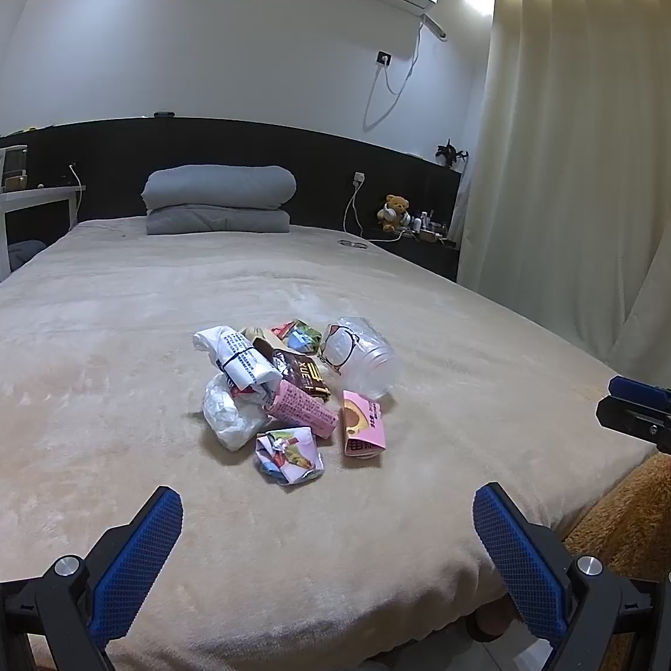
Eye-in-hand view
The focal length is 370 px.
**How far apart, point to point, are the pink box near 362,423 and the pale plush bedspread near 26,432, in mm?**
325 mm.

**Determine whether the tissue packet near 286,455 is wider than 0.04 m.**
Yes.

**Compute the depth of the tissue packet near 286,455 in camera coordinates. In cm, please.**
29.4 cm.

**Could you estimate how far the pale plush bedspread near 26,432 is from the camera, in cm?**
25.6 cm.

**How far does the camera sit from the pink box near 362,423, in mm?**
334 mm.

